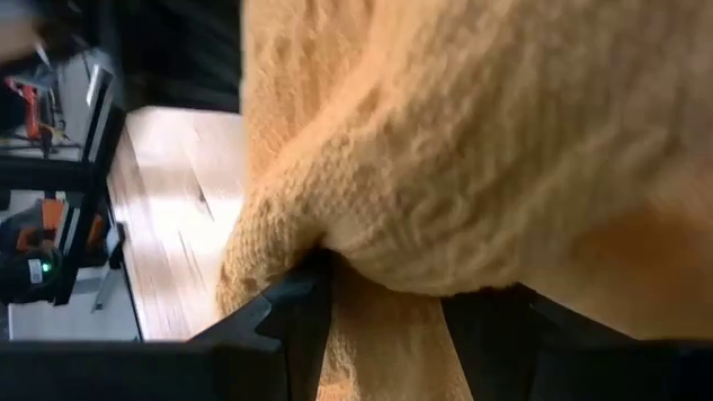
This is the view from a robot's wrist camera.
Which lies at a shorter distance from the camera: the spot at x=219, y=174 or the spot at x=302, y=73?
the spot at x=302, y=73

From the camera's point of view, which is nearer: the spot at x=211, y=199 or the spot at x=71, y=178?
the spot at x=211, y=199

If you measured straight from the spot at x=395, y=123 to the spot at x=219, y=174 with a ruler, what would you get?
about 21.9 cm

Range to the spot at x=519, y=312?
about 6.5 cm

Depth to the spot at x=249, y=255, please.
about 9.2 cm

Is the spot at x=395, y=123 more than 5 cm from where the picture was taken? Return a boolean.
true

